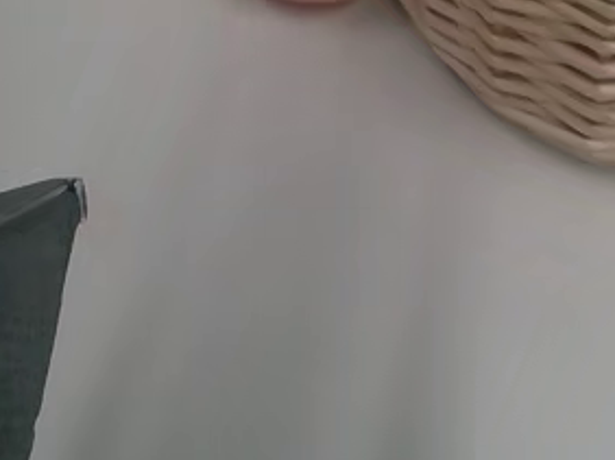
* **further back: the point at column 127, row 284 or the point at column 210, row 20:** point at column 210, row 20
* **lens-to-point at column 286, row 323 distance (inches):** 10.3
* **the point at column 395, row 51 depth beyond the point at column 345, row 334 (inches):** 2.0
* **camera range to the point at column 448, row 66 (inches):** 12.0
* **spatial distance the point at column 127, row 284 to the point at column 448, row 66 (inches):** 5.3
